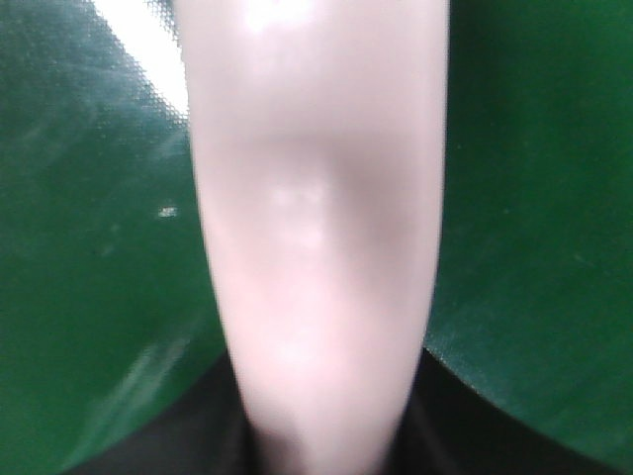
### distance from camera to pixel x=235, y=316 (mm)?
82 mm.

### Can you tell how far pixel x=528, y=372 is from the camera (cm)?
15.0 cm.

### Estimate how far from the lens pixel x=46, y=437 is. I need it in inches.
6.3 in.

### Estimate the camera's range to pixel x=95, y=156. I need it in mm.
134 mm.

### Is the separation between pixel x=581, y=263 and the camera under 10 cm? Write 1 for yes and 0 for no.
0

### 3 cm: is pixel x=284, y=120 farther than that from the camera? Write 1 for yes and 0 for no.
1

